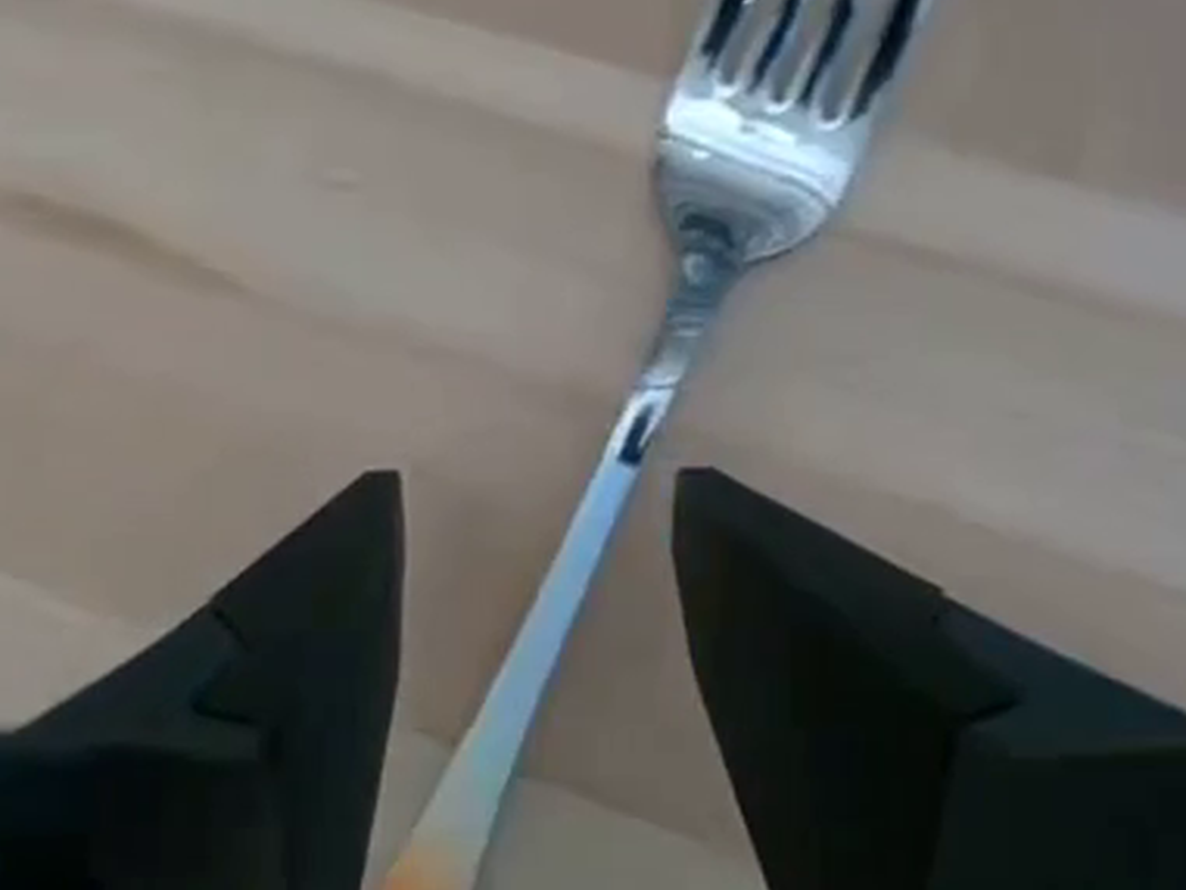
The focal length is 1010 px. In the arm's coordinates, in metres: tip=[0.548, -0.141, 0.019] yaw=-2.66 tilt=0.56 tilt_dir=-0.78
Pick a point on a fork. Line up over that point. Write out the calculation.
Fork: at (714, 250)
Where the gripper would land: (570, 517)
Error right in the image ≈ 0.018 m
Error up in the image ≈ 0.033 m
Image right, in the arm's axes = (cos(yaw), sin(yaw)) = (cos(-2.66), sin(-2.66)) = (-0.886, -0.463)
Image up, in the arm's axes = (-sin(yaw), cos(yaw)) = (0.463, -0.886)
Move = error right * image right + error up * image up = 0.018 * (-0.886, -0.463) + 0.033 * (0.463, -0.886) = (-0.001, -0.038) m
Target = tip + move = (0.548, -0.141) + (-0.001, -0.038) = (0.547, -0.179) m
Length of the move = sqrt((-0.001)^2 + (-0.038)^2) = 0.038 m
Lined up before the move (within 0.02 m)? 0.038 >= 0.02, so no
